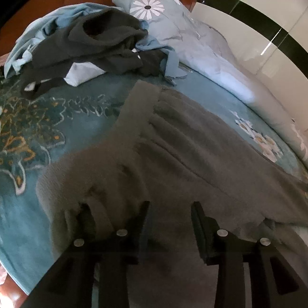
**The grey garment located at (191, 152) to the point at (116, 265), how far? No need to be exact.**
around 5 inches

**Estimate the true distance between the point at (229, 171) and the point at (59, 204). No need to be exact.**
around 7 inches

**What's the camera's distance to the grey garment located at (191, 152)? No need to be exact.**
around 6 inches

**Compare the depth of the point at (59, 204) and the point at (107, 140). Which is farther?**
the point at (107, 140)

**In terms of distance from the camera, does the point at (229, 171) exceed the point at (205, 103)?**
no

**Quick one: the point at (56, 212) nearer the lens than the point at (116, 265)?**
no

